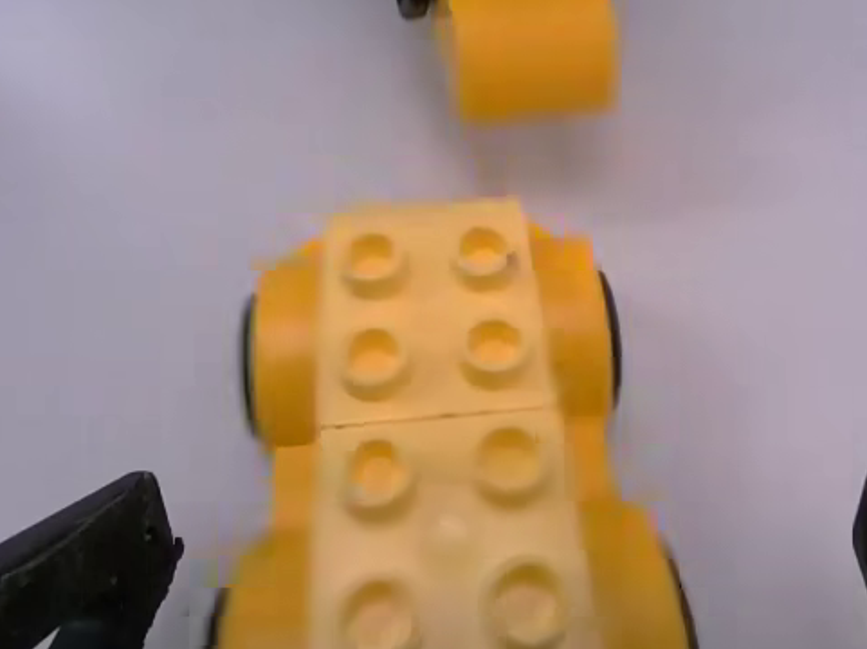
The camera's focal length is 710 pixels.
Please tell me the depth of the pale studded block at <447, 547> as seen from the camera. Report lengths in centimeters. Digits only.
8.2
How far left or right of the fingertips is the pale studded block at <447, 547>? Report lengths in centimeters. Digits only. Count left as positive.
0.8
